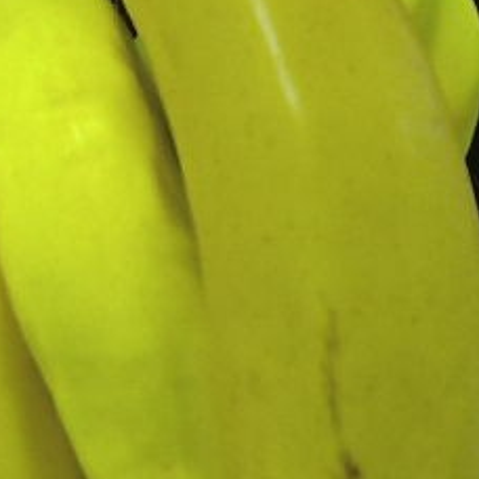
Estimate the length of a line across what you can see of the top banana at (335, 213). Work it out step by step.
True size ≈ 3.2 cm
Edges: (201, 246), (466, 182)
Apparent size = √((466 − 201)² + (246 − 182)²) = 273 px
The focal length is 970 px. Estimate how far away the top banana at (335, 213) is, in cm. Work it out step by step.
Distance = focal length × true size / apparent size = 970 × 3.2 / 273 = 11.4 cm
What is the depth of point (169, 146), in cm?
12.6
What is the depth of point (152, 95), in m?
0.129
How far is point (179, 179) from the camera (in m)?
0.124
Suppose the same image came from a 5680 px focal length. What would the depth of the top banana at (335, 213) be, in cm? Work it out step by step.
Distance = focal length × true size / apparent size = 5680 × 3.2 / 273 = 66.6 cm
